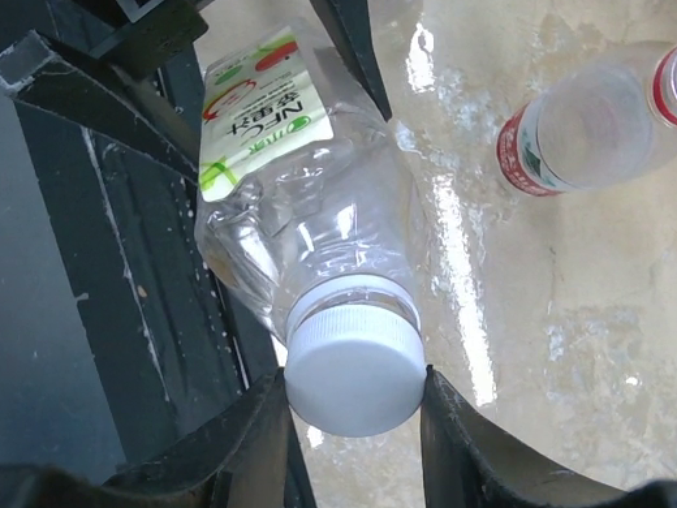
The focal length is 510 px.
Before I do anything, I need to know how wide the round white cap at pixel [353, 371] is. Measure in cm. about 3.7 centimetres
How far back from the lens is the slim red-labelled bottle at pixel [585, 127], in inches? about 9.1 inches
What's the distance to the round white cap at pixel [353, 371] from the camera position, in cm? about 13.4 centimetres
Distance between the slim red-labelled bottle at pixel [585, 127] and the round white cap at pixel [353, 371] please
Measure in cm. about 17.5 centimetres
